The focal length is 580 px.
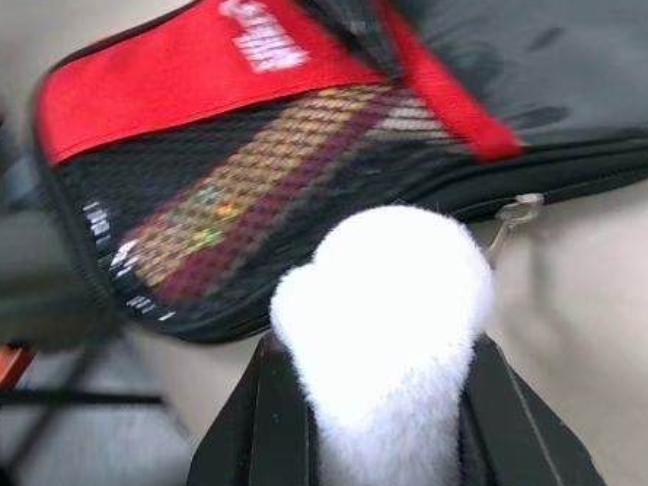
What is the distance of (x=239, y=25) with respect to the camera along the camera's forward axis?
0.605 ft

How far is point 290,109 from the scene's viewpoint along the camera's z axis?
0.549ft

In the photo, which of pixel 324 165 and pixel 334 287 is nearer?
pixel 334 287

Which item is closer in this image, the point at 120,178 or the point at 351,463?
the point at 351,463

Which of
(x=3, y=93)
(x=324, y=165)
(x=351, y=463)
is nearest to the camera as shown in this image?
(x=351, y=463)

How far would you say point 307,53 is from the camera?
6.78 inches

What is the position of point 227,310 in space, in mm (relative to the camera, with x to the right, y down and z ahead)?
(-26, 18, 154)

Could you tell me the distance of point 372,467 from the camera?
2.48 inches

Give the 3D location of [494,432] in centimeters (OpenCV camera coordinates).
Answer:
(1.9, 2.1, 6.1)

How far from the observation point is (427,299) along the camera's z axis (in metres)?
0.072

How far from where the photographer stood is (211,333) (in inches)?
6.08

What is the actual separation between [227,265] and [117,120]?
64 millimetres

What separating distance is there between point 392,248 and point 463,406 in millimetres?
22

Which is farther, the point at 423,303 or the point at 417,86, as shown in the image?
the point at 417,86

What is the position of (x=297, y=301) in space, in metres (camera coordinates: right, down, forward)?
(-0.003, 0.008, 0.075)

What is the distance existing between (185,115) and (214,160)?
0.020m

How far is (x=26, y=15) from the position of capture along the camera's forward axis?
25.9cm

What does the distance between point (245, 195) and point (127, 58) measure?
0.073 m

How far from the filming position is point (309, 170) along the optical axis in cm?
15.9

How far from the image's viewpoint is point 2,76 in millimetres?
244

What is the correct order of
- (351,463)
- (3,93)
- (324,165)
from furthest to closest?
(3,93)
(324,165)
(351,463)

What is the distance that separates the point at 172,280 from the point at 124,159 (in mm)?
43

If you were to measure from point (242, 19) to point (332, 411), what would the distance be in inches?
5.99
